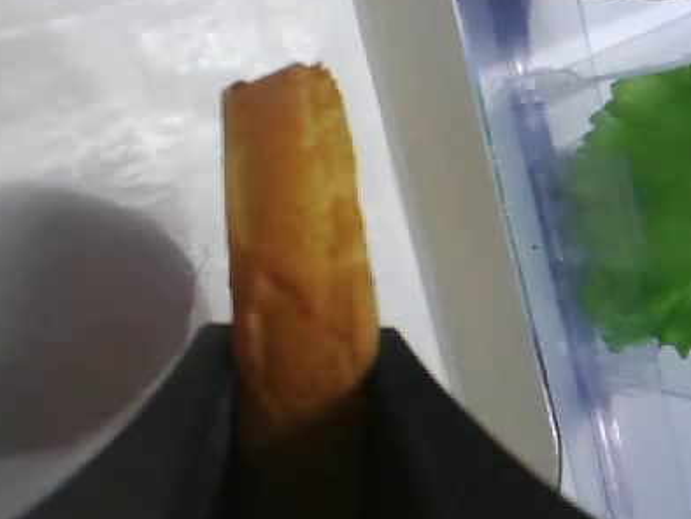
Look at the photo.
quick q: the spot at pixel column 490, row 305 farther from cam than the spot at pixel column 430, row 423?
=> yes
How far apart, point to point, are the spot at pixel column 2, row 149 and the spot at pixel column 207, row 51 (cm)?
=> My estimate is 5.5 centimetres.
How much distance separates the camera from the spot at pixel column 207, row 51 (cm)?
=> The spot at pixel column 207, row 51 sits about 20.2 centimetres away.
